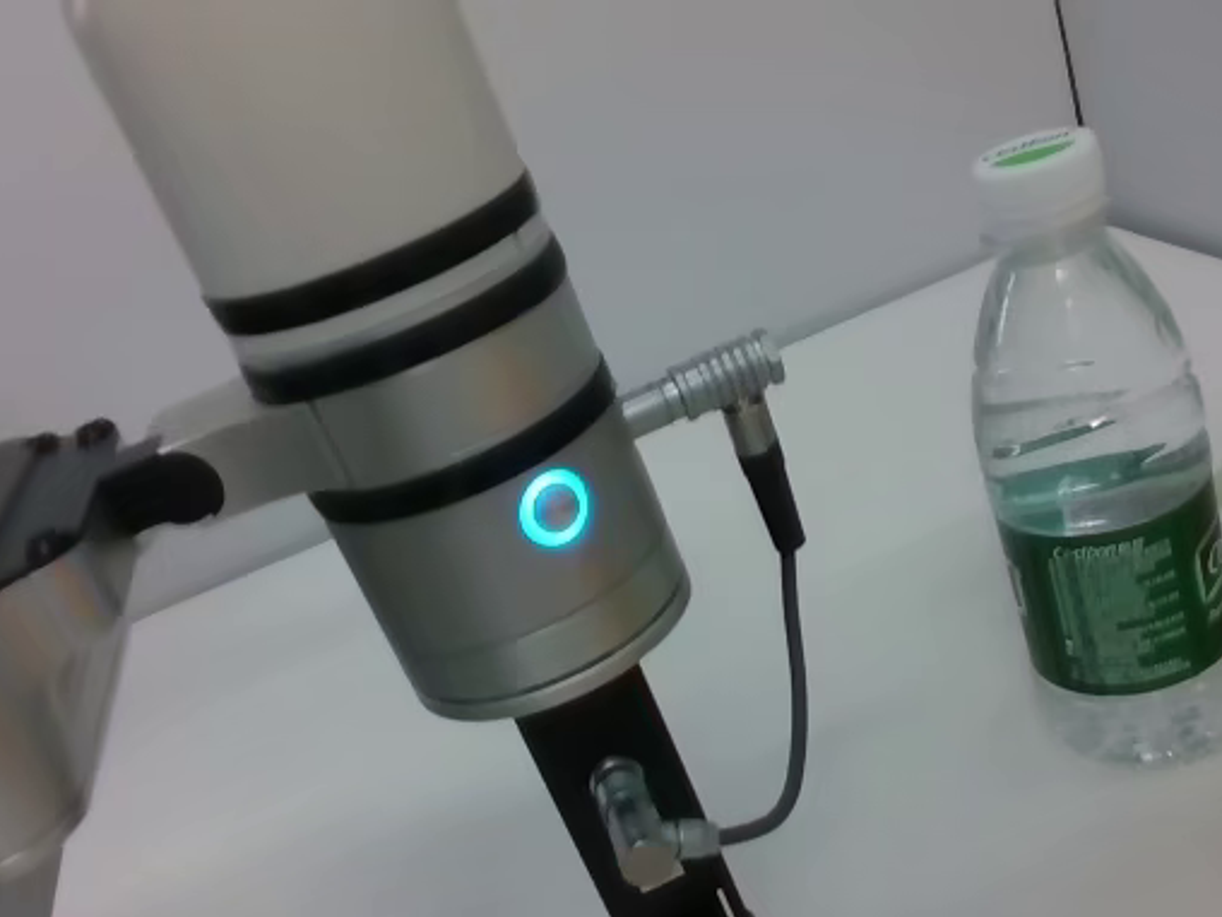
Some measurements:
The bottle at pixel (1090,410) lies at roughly 379 mm from the camera.
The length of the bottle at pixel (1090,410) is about 179 mm.
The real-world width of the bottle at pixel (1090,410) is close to 58 mm.
